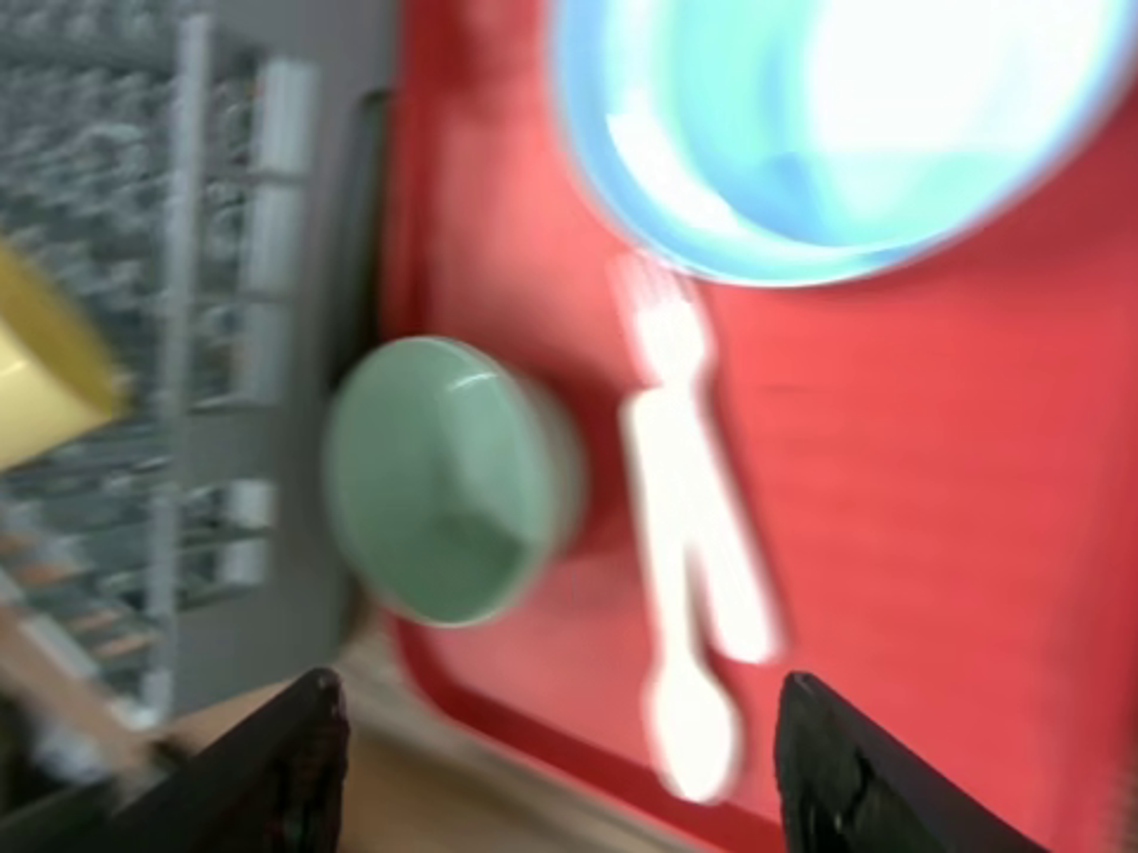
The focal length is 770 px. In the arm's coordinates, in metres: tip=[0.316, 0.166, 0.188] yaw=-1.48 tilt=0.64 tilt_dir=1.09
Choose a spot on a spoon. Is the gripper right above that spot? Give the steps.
Spoon: at (691, 714)
Where the gripper would land: (871, 483)
Error right in the picture ≈ -0.061 m
Error up in the picture ≈ -0.095 m
Picture right, in the arm's axes = (cos(yaw), sin(yaw)) = (cos(-1.48), sin(-1.48)) = (0.091, -0.996)
Picture up, in the arm's axes = (-sin(yaw), cos(yaw)) = (0.996, 0.091)
Move = error right · picture right + error up · picture up = -0.061 · (0.091, -0.996) + (-0.095) · (0.996, 0.091) = (-0.100, 0.052) m
Goal = tip + move = (0.316, 0.166) + (-0.100, 0.052) = (0.216, 0.218) m
Length of the move = √((-0.100)² + 0.052²) = 0.113 m
Lined up (within 0.02 m)? 0.113 ≥ 0.02, so no
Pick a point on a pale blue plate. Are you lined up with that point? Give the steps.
Pale blue plate: at (807, 133)
Where the gripper would land: (871, 483)
Error right in the picture ≈ -0.024 m
Error up in the picture ≈ 0.117 m
Picture right, in the arm's axes = (cos(yaw), sin(yaw)) = (cos(-1.48), sin(-1.48)) = (0.091, -0.996)
Picture up, in the arm's axes = (-sin(yaw), cos(yaw)) = (0.996, 0.091)
Move = error right · picture right + error up · picture up = -0.024 · (0.091, -0.996) + 0.117 · (0.996, 0.091) = (0.114, 0.035) m
Goal = tip + move = (0.316, 0.166) + (0.114, 0.035) = (0.430, 0.201) m
Length of the move = √(0.114² + 0.035²) = 0.119 m
Lined up (within 0.02 m)? 0.119 ≥ 0.02, so no
